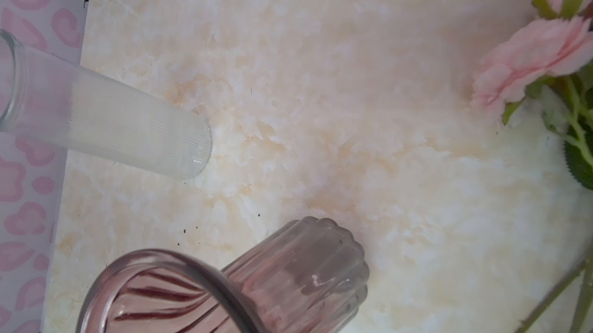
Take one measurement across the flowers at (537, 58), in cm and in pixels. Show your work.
True size ≈ 3.7 cm
Opposite edges: (520, 29), (547, 75)
Size in the image = √((547 − 520)² + (75 − 29)²) = 53 px
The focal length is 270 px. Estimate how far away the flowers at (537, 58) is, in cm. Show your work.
Distance from the camera = focal length × true size ÷ size in the image = 270 × 3.7 ÷ 53 = 18.8 cm
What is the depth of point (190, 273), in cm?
8.3
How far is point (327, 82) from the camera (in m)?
0.30
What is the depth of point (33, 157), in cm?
49.8
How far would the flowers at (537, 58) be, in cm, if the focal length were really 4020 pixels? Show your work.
Distance from the camera = focal length × true size ÷ size in the image = 4020 × 3.7 ÷ 53 = 280.6 cm
